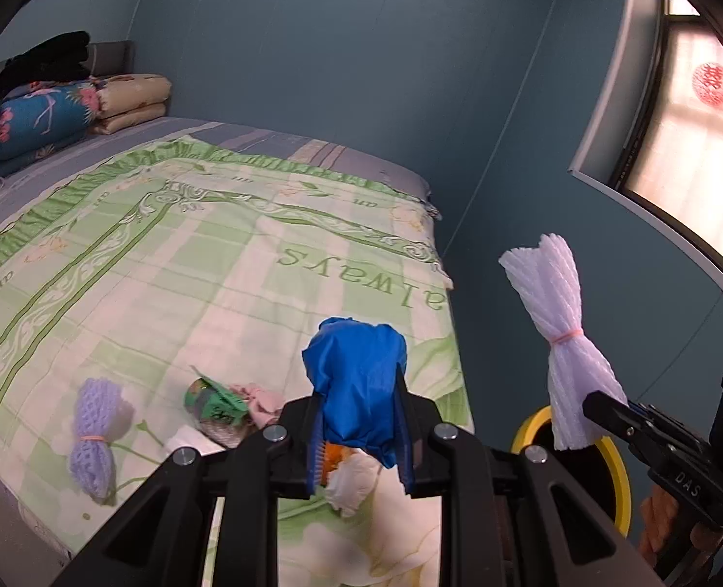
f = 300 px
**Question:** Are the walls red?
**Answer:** No, they're blue.

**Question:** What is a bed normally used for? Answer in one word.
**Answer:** Sleeping

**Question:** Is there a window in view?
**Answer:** Yes, there is a window on the right.

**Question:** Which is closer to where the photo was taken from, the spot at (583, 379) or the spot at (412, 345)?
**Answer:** The spot at (583, 379).

